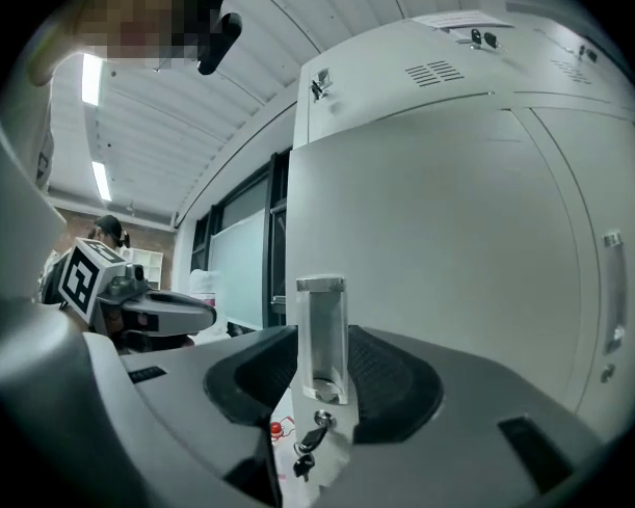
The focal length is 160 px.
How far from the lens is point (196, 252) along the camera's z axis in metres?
2.694

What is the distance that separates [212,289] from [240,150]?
4.888 ft

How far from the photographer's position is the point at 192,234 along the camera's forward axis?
284.5 centimetres

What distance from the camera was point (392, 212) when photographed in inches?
5.08

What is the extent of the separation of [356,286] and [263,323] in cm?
129.7

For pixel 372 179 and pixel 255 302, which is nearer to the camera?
pixel 372 179

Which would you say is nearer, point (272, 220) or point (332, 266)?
point (332, 266)

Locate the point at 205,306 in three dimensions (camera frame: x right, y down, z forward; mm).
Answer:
(-133, 63, 161)

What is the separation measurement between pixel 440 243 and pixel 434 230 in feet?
0.038

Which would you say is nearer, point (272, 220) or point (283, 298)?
point (283, 298)

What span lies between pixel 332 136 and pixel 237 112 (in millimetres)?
1860

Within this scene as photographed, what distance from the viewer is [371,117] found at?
0.152 meters

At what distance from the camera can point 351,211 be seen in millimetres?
152

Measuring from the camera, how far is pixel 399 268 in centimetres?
12.0

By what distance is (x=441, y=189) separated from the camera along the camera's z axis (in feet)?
0.346

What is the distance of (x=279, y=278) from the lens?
51.44 inches

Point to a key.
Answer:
[313, 437]

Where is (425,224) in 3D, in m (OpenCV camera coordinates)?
(0.088, -0.023, 0.111)
